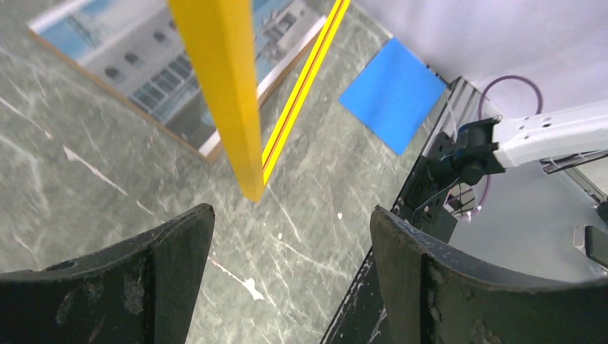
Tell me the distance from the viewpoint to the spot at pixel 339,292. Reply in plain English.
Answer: Along the camera's viewing axis, the spot at pixel 339,292 is 18.4 inches out.
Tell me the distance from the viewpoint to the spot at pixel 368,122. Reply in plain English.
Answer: Along the camera's viewing axis, the spot at pixel 368,122 is 23.2 inches out.
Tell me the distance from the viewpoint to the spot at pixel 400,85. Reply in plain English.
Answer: Along the camera's viewing axis, the spot at pixel 400,85 is 25.2 inches out.
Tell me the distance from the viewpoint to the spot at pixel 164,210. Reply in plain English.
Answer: Along the camera's viewing axis, the spot at pixel 164,210 is 16.3 inches out.
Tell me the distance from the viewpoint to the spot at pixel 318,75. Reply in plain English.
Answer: Along the camera's viewing axis, the spot at pixel 318,75 is 23.0 inches out.
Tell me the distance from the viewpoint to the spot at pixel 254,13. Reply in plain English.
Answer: Along the camera's viewing axis, the spot at pixel 254,13 is 22.5 inches out.
